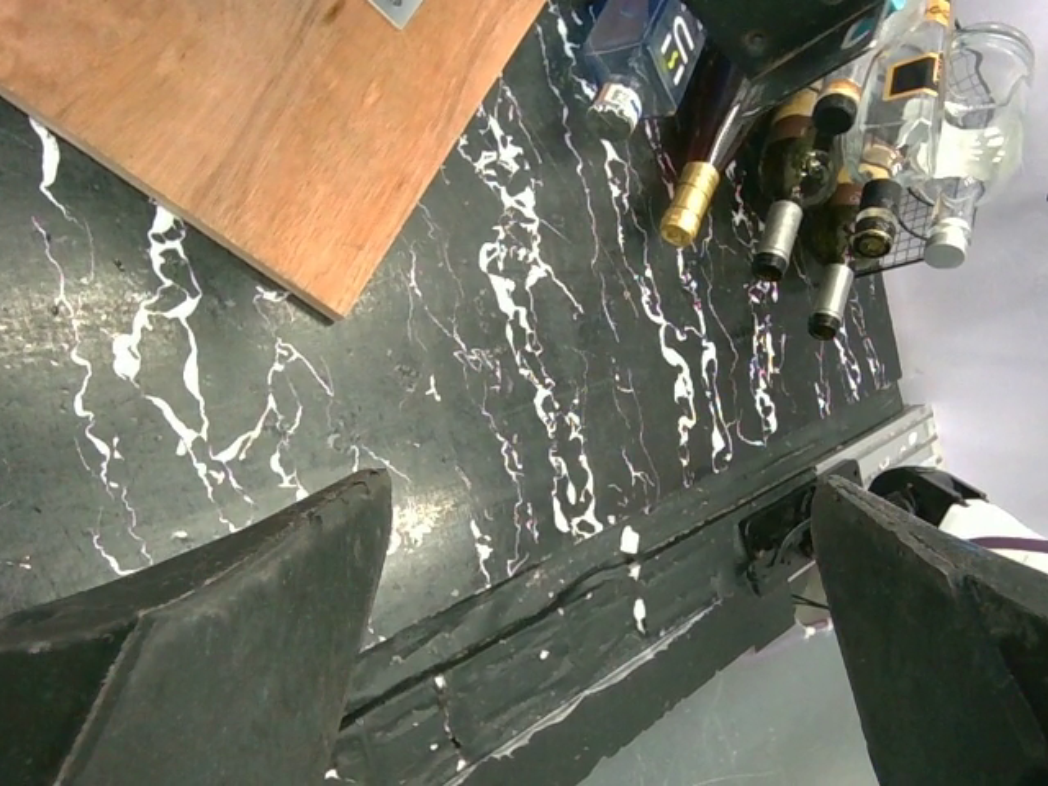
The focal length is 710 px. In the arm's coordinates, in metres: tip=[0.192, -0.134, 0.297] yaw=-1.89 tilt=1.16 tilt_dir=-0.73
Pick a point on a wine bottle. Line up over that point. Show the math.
Wine bottle: pixel (644, 41)
Going straight down, the gripper lands at: (226, 482)
Error right in the picture ≈ 0.211 m
Error up in the picture ≈ 0.292 m
Picture right, in the arm's axes = (cos(yaw), sin(yaw)) = (cos(-1.89), sin(-1.89)) = (-0.314, -0.949)
Picture up, in the arm's axes = (-sin(yaw), cos(yaw)) = (0.949, -0.314)
Move = error right · picture right + error up · picture up = 0.211 · (-0.314, -0.949) + 0.292 · (0.949, -0.314) = (0.211, -0.292) m
Goal = tip + move = (0.192, -0.134) + (0.211, -0.292) = (0.403, -0.426) m
Length of the move = √(0.211² + (-0.292)²) = 0.360 m
Lined up already (within 0.02 m)? 0.360 ≥ 0.02, so no
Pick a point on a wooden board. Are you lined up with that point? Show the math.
Wooden board: pixel (277, 110)
Going straight down, the gripper lands at: (226, 482)
Error right in the picture ≈ 0.007 m
Error up in the picture ≈ 0.196 m
Picture right, in the arm's axes = (cos(yaw), sin(yaw)) = (cos(-1.89), sin(-1.89)) = (-0.314, -0.949)
Picture up, in the arm's axes = (-sin(yaw), cos(yaw)) = (0.949, -0.314)
Move = error right · picture right + error up · picture up = 0.007 · (-0.314, -0.949) + 0.196 · (0.949, -0.314) = (0.184, -0.068) m
Goal = tip + move = (0.192, -0.134) + (0.184, -0.068) = (0.376, -0.202) m
Length of the move = √(0.184² + (-0.068)²) = 0.196 m
Lined up (within 0.02 m)? 0.196 ≥ 0.02, so no
